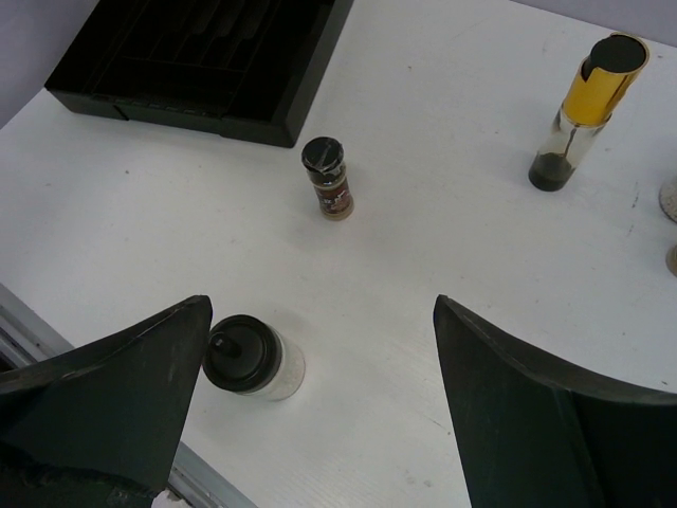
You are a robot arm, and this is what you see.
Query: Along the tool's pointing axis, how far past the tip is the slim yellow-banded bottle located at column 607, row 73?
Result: approximately 0.224 metres
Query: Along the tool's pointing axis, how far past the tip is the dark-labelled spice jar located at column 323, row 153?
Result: approximately 0.248 metres
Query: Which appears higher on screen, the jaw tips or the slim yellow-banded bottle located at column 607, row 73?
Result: the slim yellow-banded bottle located at column 607, row 73
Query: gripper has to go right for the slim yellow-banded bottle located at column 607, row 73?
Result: yes
